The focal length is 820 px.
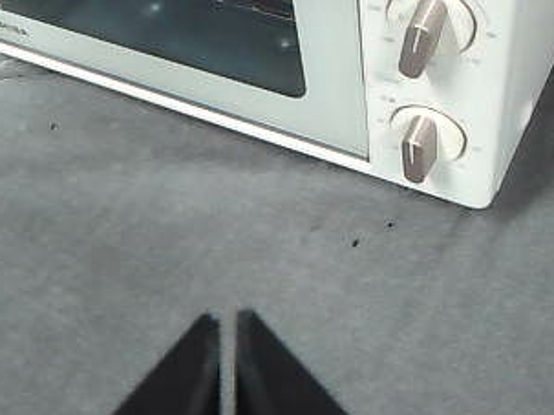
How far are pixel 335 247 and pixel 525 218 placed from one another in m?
0.10

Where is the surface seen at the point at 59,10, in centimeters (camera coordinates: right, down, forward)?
(-13.4, -12.1, 49.2)

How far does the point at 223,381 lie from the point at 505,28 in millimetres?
218

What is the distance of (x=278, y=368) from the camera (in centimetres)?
10.4

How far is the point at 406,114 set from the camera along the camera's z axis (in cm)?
38.8

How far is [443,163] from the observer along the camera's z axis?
408mm

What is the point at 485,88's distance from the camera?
1.157ft

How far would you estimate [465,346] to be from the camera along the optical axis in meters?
0.42

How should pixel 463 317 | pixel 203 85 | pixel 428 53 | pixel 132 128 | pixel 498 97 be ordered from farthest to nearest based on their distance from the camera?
pixel 132 128, pixel 203 85, pixel 463 317, pixel 498 97, pixel 428 53

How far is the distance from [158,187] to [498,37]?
0.24 metres

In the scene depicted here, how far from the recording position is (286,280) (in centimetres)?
45.0

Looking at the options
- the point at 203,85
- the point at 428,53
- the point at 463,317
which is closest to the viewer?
the point at 428,53

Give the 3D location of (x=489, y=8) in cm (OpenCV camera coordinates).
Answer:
(8.0, -7.6, 31.5)

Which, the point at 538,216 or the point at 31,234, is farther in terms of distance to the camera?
the point at 31,234

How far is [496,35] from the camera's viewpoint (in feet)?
1.07

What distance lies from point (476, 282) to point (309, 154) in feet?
0.40

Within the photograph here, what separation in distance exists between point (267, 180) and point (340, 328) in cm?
10.3

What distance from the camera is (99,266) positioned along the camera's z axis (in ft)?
1.54

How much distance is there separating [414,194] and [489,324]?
84 mm

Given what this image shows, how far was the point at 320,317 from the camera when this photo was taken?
43.6cm

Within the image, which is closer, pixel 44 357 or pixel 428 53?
pixel 428 53

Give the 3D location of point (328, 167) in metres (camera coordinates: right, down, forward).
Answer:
(0.030, -0.024, 0.486)

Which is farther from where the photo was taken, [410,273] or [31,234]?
[31,234]
